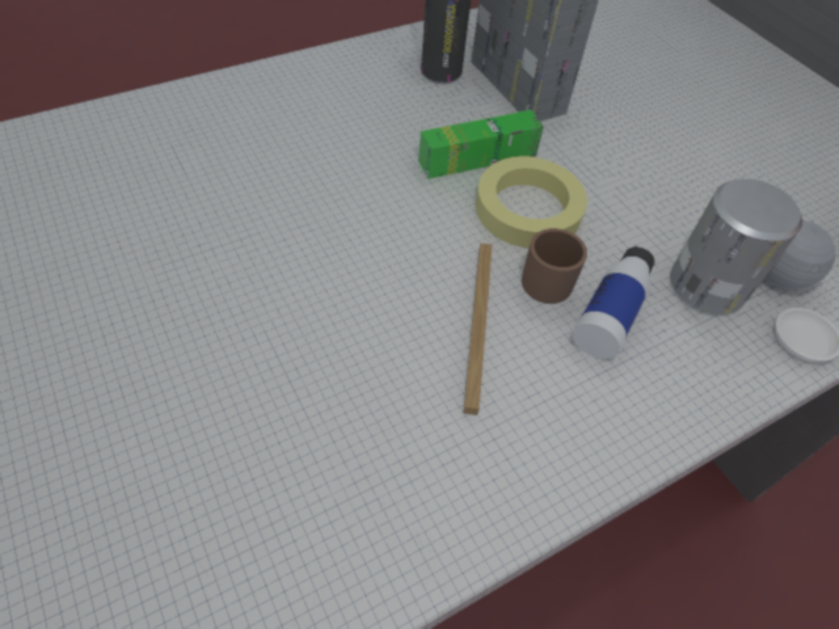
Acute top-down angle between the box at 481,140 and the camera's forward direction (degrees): 65°
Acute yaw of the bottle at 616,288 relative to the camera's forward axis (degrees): 26°
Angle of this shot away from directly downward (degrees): 37°
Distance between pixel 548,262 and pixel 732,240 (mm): 164 millimeters
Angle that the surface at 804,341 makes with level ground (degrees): 0°
